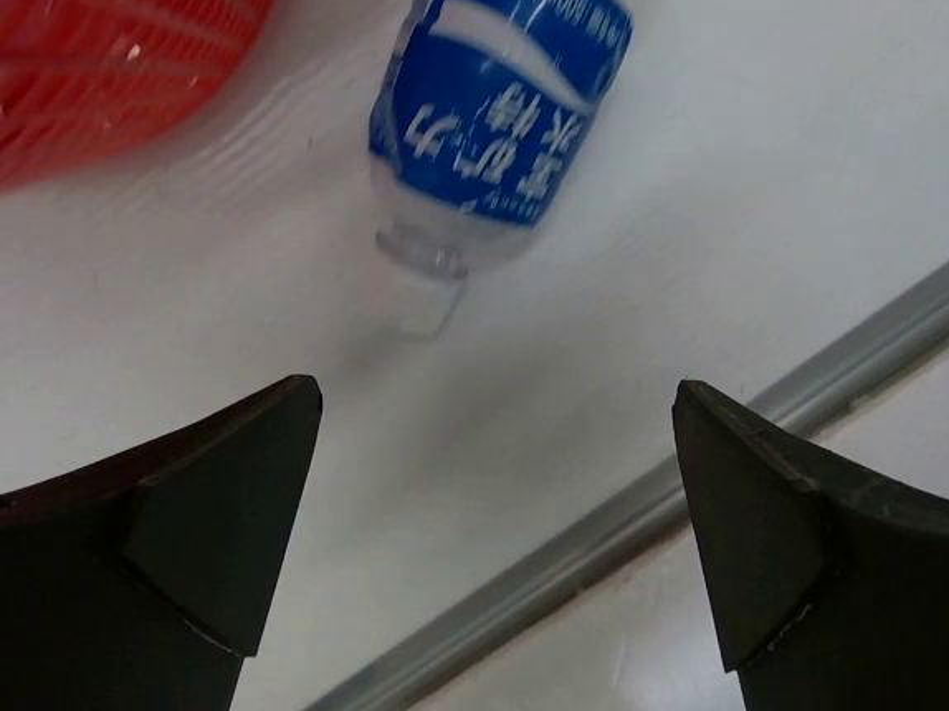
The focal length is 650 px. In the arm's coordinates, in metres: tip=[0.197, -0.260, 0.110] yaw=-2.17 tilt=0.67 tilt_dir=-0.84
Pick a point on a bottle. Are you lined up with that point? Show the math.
Bottle: pixel (516, 33)
Where the gripper would land if lowered straight down: (457, 303)
Offset right in the picture ≈ 0.012 m
Offset up in the picture ≈ 0.083 m
Picture right, in the arm's axes = (cos(yaw), sin(yaw)) = (cos(-2.17), sin(-2.17)) = (-0.564, -0.826)
Picture up, in the arm's axes = (-sin(yaw), cos(yaw)) = (0.826, -0.564)
Move = offset right · picture right + offset up · picture up = 0.012 · (-0.564, -0.826) + 0.083 · (0.826, -0.564) = (0.062, -0.057) m
New position = tip + move = (0.197, -0.260) + (0.062, -0.057) = (0.259, -0.317) m
Length of the move = √(0.062² + (-0.057)²) = 0.084 m
Lined up (within 0.02 m)? 0.084 ≥ 0.02, so no
